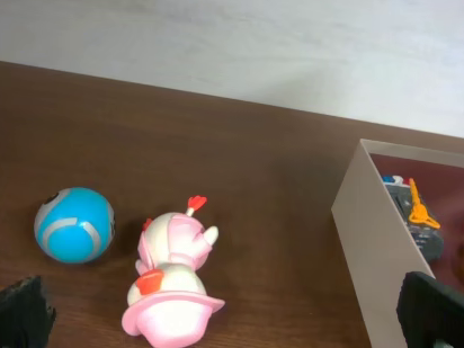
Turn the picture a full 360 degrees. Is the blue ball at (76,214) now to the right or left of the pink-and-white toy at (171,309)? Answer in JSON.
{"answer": "left"}

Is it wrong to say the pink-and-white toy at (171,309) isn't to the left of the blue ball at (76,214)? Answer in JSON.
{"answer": "no"}

